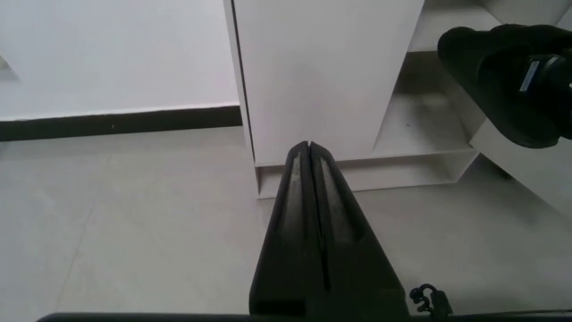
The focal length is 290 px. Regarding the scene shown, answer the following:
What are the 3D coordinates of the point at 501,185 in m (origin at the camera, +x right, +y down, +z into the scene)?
(0.467, 0.045, 0.613)

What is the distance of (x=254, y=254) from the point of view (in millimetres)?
527

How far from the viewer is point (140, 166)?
2.071 ft

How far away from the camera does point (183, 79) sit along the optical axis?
600 mm

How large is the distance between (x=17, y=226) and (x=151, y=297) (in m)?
0.319

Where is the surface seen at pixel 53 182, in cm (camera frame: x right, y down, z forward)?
(-48.4, 3.9, 61.1)

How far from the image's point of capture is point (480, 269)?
0.515 metres

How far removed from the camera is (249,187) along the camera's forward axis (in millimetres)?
604

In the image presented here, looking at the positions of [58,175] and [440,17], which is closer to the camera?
[440,17]

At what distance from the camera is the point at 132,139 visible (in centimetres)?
66.9

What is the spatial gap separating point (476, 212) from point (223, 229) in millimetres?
504

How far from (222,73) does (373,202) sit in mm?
402

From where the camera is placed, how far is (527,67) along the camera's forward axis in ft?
0.880

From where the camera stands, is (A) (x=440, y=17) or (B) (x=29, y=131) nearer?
(A) (x=440, y=17)

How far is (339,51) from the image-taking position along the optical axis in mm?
347

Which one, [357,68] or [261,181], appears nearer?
[357,68]

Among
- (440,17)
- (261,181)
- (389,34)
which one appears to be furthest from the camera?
(261,181)

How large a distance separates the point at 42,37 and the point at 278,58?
1.534 ft

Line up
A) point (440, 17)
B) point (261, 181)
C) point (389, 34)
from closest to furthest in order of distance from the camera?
1. point (389, 34)
2. point (440, 17)
3. point (261, 181)

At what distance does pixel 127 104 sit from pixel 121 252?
1.020 ft

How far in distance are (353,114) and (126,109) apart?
495 mm

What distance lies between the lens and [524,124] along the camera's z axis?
271 millimetres

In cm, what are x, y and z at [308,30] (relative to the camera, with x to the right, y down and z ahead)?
(2.9, -14.8, 32.4)
